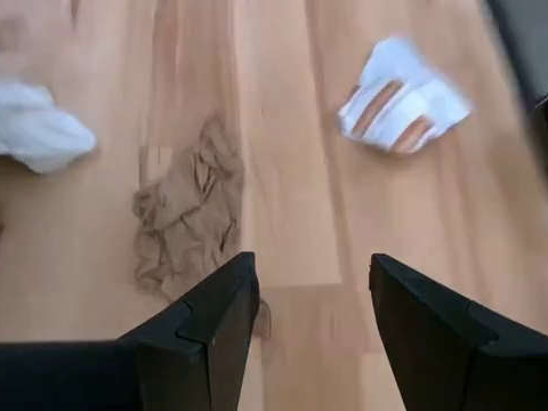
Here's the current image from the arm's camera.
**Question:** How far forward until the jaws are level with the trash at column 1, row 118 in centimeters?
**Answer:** 8.5 cm

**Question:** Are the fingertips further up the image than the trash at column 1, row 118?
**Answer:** no

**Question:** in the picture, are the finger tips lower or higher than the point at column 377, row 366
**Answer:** higher

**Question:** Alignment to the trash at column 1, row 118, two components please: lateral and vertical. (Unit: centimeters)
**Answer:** left: 14.7 cm, up: 3.6 cm

